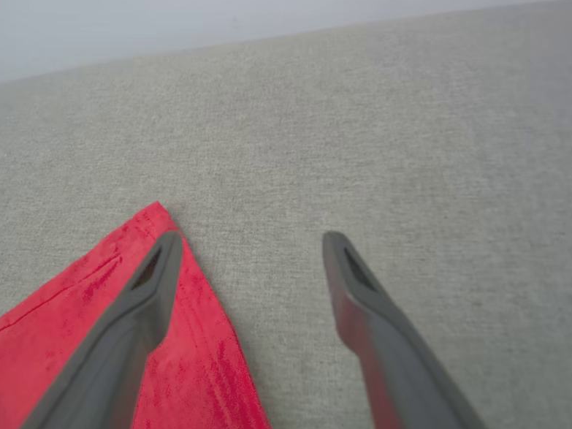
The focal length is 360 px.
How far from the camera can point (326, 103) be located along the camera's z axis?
0.252 meters

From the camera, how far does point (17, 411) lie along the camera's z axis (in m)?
0.151

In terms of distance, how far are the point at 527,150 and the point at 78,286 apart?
26.1 centimetres

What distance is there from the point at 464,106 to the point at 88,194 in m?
0.252

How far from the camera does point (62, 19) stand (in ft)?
1.521

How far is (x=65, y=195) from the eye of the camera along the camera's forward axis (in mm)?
235

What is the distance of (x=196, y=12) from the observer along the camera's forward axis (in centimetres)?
45.5

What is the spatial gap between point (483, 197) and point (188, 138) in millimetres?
185

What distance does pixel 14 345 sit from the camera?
17.3cm

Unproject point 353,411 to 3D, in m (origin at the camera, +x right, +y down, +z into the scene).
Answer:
(0.027, 0.080, 0.145)

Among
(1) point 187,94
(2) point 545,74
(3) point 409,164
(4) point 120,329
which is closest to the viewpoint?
(4) point 120,329

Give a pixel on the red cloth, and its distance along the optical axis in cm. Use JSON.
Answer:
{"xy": [1, 372], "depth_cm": 16.4}

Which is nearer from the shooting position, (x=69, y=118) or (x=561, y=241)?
(x=561, y=241)

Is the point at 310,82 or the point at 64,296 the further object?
the point at 310,82

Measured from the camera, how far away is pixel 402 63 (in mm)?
269

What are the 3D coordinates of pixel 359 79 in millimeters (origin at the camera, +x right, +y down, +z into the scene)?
(52, -98, 265)

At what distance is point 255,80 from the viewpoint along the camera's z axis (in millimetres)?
284

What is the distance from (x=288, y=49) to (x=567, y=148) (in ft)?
0.703
